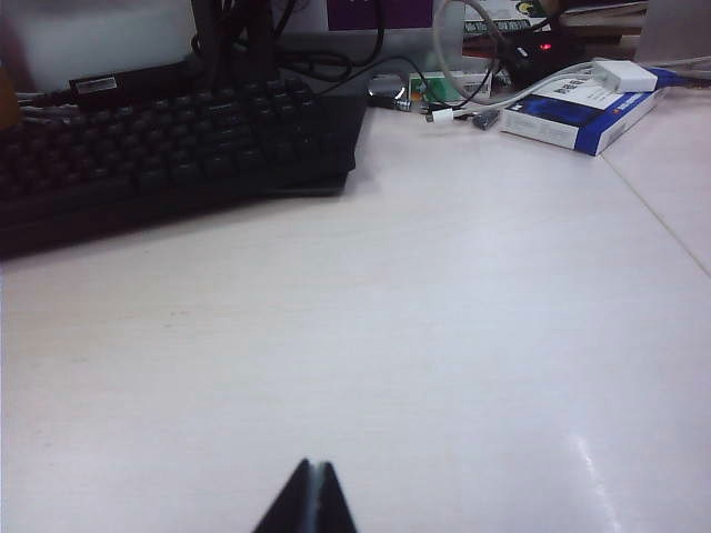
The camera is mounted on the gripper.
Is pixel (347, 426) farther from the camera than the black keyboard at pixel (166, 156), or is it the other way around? black keyboard at pixel (166, 156)
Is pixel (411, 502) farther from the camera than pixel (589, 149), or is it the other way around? pixel (589, 149)
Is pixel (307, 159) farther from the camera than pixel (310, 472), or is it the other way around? pixel (307, 159)
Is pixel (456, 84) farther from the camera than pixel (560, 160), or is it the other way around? pixel (456, 84)
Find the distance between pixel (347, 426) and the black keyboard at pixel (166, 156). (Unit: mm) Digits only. 260
